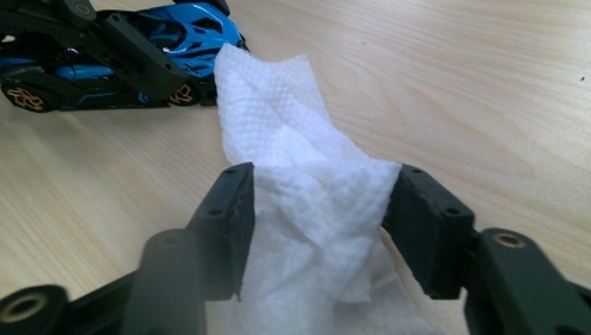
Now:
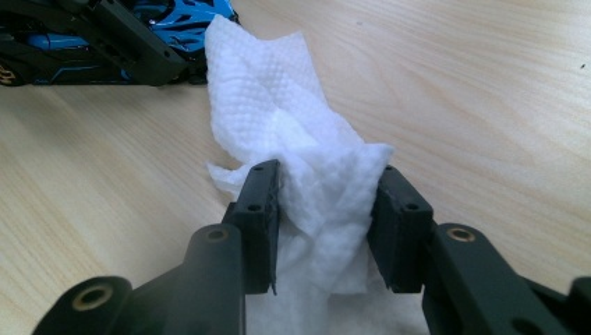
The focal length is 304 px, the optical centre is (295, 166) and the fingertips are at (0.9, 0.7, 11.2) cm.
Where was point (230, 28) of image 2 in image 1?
[238, 55]
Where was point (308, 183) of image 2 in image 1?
[315, 195]
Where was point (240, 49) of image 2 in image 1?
[247, 74]
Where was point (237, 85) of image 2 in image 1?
[244, 106]
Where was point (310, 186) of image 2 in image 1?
[317, 198]
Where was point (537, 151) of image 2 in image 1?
[538, 163]
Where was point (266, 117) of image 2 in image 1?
[273, 134]
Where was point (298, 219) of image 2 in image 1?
[307, 229]
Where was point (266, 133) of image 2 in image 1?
[274, 149]
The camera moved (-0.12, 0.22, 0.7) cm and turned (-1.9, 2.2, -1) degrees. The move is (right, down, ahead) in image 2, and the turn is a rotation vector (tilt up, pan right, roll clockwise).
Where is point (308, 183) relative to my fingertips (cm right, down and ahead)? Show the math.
Same point in image 1: (315, 195)
Lens distortion: small
Corrected for the turn = (315, 195) rotated by (1.9, -2.2, 1) degrees = (303, 185)
Disparity in x = 303 - 308 = -5 px, too small to triangulate
Depth ≈ 8.9 cm
Right of the camera = (x - centre x) · depth / focal length = (308 - 295) · 8.9 / 304 = 0.4 cm
Down from the camera = (y - centre y) · depth / focal length = (183 - 166) · 8.9 / 304 = 0.5 cm
Offset = (right, down, depth) - fingertips = (0.4, 0.5, 8.9) - (0.9, 0.7, 11.2) = (-0.5, -0.2, -2.3) cm
Would the fingertips close on that exact spot? yes
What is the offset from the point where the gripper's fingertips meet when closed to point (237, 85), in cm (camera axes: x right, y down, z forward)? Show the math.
Same point in image 1: (244, 106)
Lens distortion: small
Corrected for the turn = (244, 106) rotated by (1.9, -2.2, 1) degrees = (233, 94)
Disparity in y = 94 - 85 = 9 px, too small to triangulate
Depth ≈ 11.4 cm
Right of the camera = (x - centre x) · depth / focal length = (237 - 295) · 11.4 / 304 = -2.2 cm
Down from the camera = (y - centre y) · depth / focal length = (85 - 166) · 11.4 / 304 = -3.0 cm
Offset = (right, down, depth) - fingertips = (-2.2, -3.0, 11.4) - (0.9, 0.7, 11.2) = (-3.1, -3.7, 0.2) cm
Would the fingertips close on that exact spot? no
